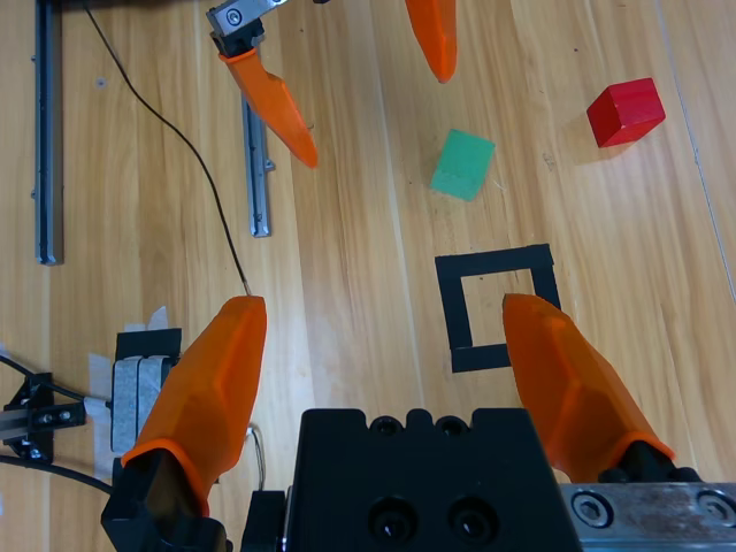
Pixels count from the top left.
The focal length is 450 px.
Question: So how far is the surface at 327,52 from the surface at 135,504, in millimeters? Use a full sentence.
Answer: The distance of the surface at 327,52 from the surface at 135,504 is about 449 mm.

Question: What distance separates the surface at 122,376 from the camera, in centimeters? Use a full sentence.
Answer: The surface at 122,376 has a depth from the camera of 36.6 cm.

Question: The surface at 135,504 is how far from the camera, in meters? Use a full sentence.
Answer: The camera is separated from the surface at 135,504 by 0.073 m.

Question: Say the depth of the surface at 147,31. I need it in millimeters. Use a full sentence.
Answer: The distance from the camera to the surface at 147,31 is 441 mm.

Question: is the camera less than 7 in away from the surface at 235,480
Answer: no

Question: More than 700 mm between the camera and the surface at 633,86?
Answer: no

